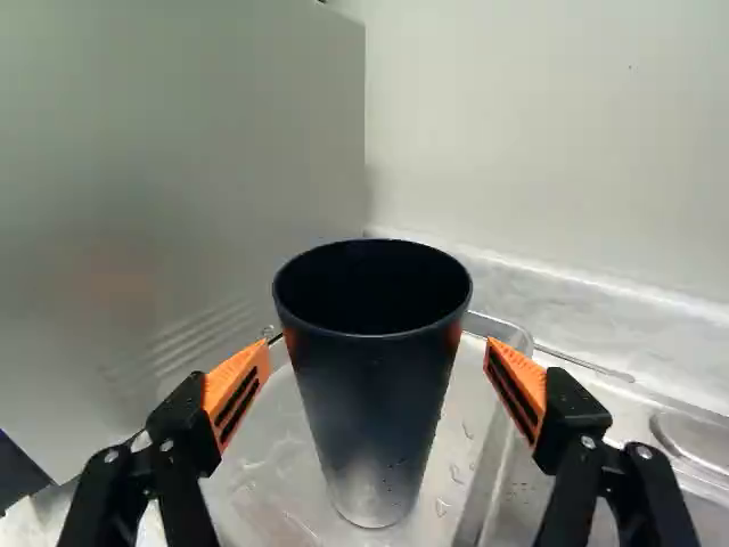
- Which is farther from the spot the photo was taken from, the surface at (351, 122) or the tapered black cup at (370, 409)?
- the surface at (351, 122)
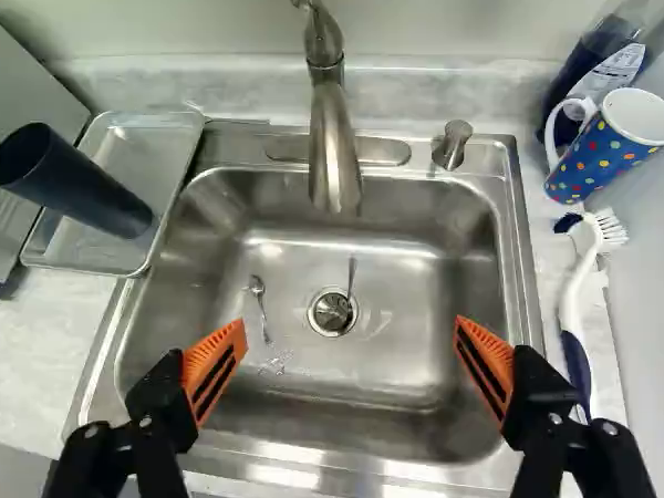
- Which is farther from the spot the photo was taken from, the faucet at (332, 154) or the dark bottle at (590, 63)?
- the dark bottle
